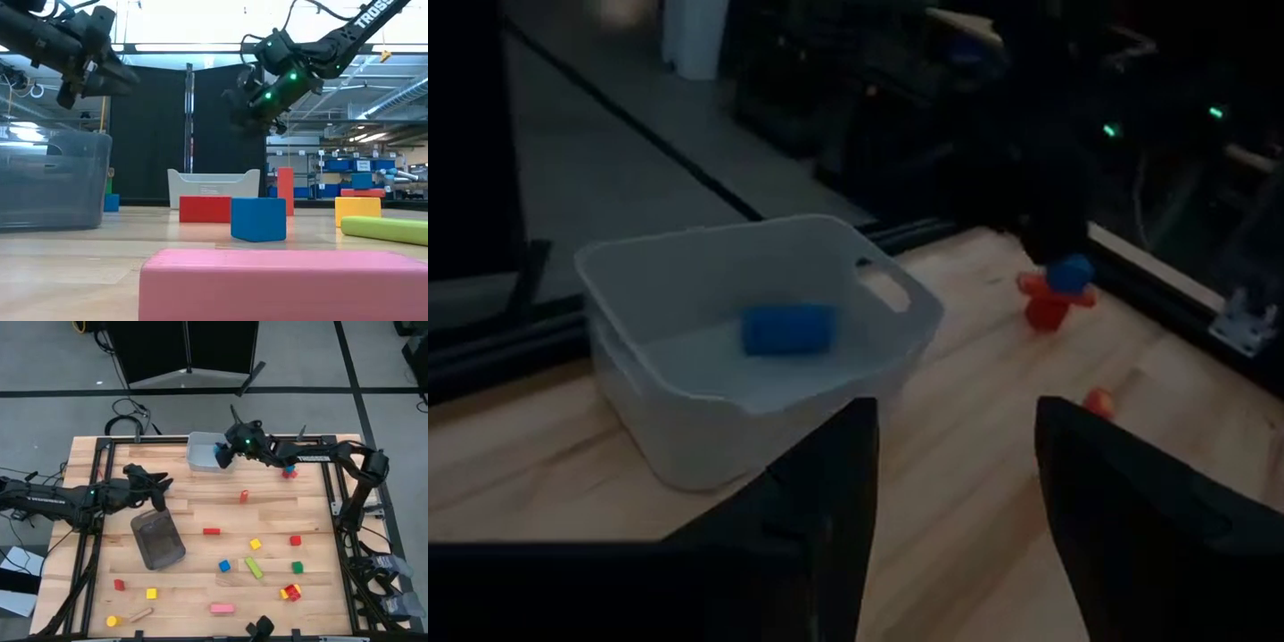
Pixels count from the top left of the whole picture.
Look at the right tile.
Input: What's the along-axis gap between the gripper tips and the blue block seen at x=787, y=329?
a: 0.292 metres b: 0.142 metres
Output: a: 0.292 metres
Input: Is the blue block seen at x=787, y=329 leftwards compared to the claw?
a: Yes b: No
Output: a: Yes
